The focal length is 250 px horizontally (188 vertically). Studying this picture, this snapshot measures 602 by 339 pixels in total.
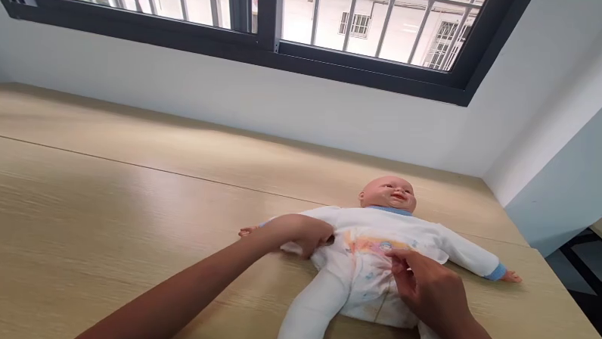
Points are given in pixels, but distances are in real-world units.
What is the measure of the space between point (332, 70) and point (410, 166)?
1.523ft

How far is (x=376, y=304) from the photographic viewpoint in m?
0.295

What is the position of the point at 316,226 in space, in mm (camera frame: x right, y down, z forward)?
(21, 105, 343)

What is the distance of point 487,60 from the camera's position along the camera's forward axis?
0.576m

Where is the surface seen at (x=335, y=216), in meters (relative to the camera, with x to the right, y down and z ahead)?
(0.063, 0.113, 0.443)

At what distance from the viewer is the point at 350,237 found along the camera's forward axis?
1.223ft

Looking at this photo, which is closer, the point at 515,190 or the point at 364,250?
the point at 364,250

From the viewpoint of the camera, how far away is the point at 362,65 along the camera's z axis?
0.723 m

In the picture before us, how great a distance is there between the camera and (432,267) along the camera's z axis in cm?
25.6

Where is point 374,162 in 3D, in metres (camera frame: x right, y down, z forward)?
(0.222, -0.027, 0.726)

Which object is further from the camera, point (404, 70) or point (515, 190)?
point (404, 70)

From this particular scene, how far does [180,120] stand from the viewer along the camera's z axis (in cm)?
91.8

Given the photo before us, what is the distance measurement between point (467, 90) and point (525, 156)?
0.299 m

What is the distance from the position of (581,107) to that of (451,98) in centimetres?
30.5

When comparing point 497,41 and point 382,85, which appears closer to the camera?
point 497,41

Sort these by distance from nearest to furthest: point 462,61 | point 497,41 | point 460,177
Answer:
point 497,41 → point 462,61 → point 460,177

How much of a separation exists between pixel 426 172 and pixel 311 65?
57.7cm

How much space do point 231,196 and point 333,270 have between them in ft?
1.126

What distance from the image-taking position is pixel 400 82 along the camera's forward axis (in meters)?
0.701

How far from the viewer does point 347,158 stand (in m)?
0.728

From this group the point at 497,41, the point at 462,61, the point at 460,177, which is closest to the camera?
the point at 497,41

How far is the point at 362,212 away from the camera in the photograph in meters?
0.443

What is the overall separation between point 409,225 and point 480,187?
1.647 ft
